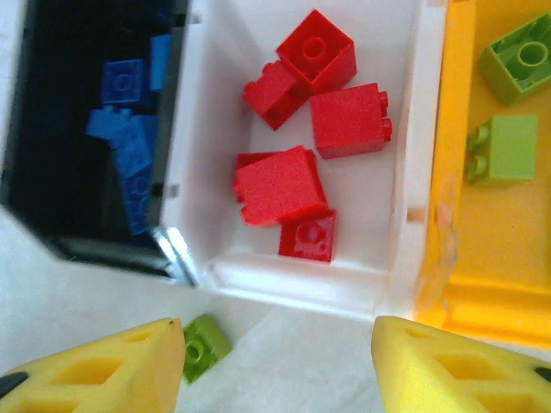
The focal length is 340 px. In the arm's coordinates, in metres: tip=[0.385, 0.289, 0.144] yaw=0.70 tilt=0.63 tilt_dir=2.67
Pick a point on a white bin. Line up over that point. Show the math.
White bin: at (230, 257)
Where the gripper would land: (321, 292)
Offset right in the image ~ -0.055 m
Offset up in the image ~ 0.018 m
Image right, in the arm's axes = (cos(yaw), sin(yaw)) = (cos(0.70), sin(0.70)) = (0.765, 0.644)
Image up, in the arm's axes = (-sin(yaw), cos(yaw)) = (-0.644, 0.765)
Move = offset right * image right + offset up * image up = -0.055 * (0.765, 0.644) + 0.018 * (-0.644, 0.765) = (-0.054, -0.022) m
Target = tip + move = (0.385, 0.289) + (-0.054, -0.022) = (0.331, 0.267) m
Distance to move = sqrt((-0.054)**2 + (-0.022)**2) = 0.058 m
Already lined up (within 0.02 m)? 0.058 >= 0.02, so no
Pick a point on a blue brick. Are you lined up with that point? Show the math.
Blue brick: at (125, 88)
Where the gripper would land: (321, 292)
Offset right in the image ~ -0.142 m
Offset up in the image ~ 0.140 m
Image right, in the arm's axes = (cos(yaw), sin(yaw)) = (cos(0.70), sin(0.70)) = (0.765, 0.644)
Image up, in the arm's axes = (-sin(yaw), cos(yaw)) = (-0.644, 0.765)
Move = offset right * image right + offset up * image up = -0.142 * (0.765, 0.644) + 0.140 * (-0.644, 0.765) = (-0.199, 0.016) m
Target = tip + move = (0.385, 0.289) + (-0.199, 0.016) = (0.186, 0.305) m
Distance to move = sqrt((-0.199)**2 + 0.016**2) = 0.200 m
Lined up (within 0.02 m)? 0.200 >= 0.02, so no
